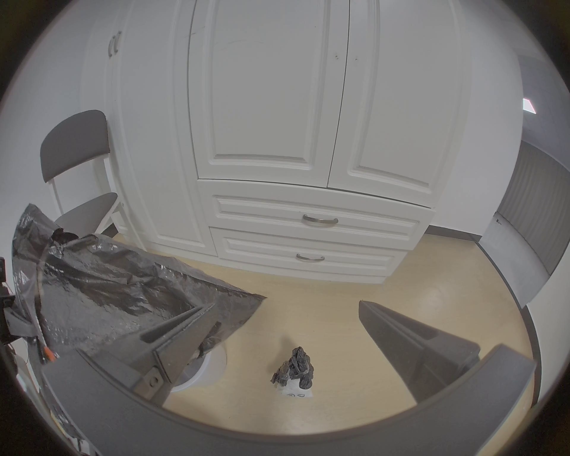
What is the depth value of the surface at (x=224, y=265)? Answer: About 27.9 inches.
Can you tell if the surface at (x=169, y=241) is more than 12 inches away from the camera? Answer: Yes.
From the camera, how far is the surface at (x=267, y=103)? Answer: About 11.9 inches.
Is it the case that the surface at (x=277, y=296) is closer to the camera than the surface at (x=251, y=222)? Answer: No.
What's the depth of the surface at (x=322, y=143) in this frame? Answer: About 13.7 inches.
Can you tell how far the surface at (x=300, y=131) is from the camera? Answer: About 13.3 inches.
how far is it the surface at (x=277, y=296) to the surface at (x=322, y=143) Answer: About 22.8 inches.
